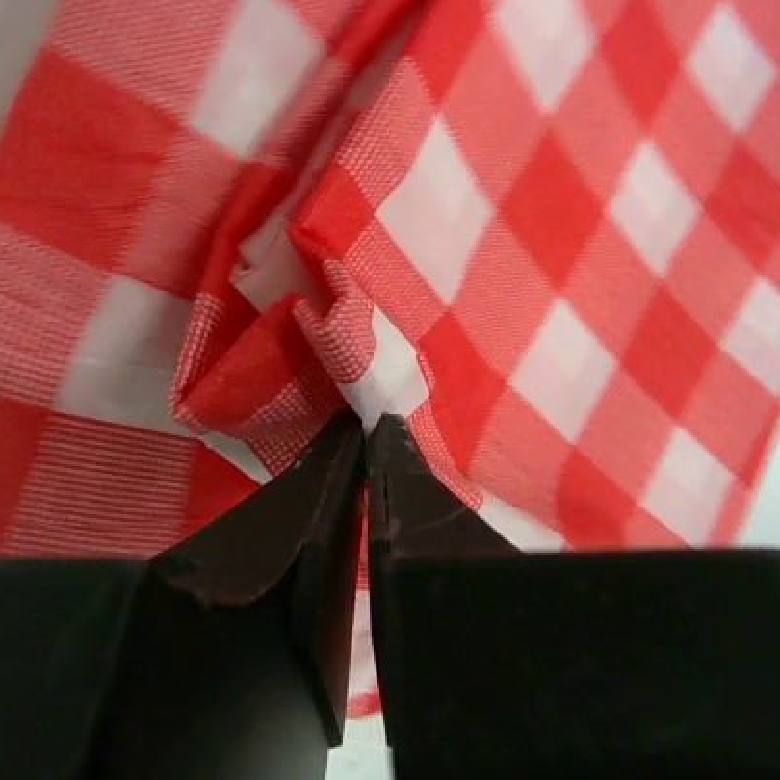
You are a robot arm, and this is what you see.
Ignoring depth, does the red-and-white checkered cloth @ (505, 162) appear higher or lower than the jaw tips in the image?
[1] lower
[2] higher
[2]
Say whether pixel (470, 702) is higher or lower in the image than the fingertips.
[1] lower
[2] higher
[1]
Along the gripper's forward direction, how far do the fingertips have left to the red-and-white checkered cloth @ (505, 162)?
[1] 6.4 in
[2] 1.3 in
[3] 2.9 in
[3]
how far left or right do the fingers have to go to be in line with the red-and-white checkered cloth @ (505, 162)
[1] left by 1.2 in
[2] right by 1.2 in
[2]
